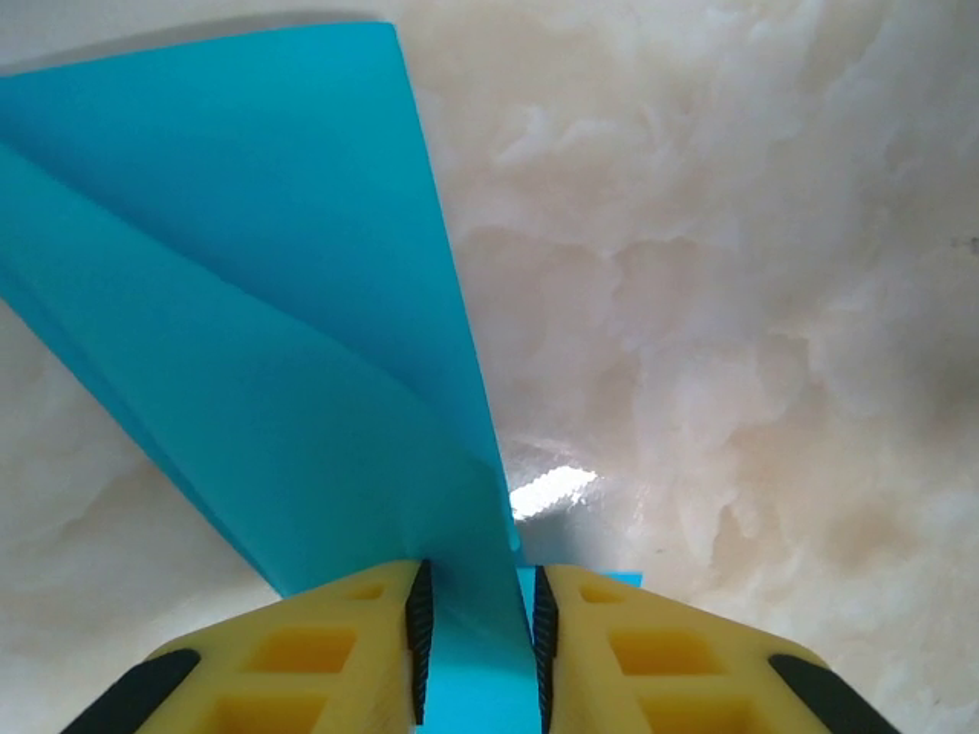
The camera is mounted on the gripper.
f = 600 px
Query: camera to the teal paper near (x=225, y=248) distance pls
Use inches. Roughly is fine. Just the number.
Result: 4
Query: To grab the teal paper near (x=225, y=248), do I steer left or right?
Result: left
Query: Looking at the wrist feed, should the fingers be moved up or down to point at the teal paper near (x=225, y=248)?
Result: up
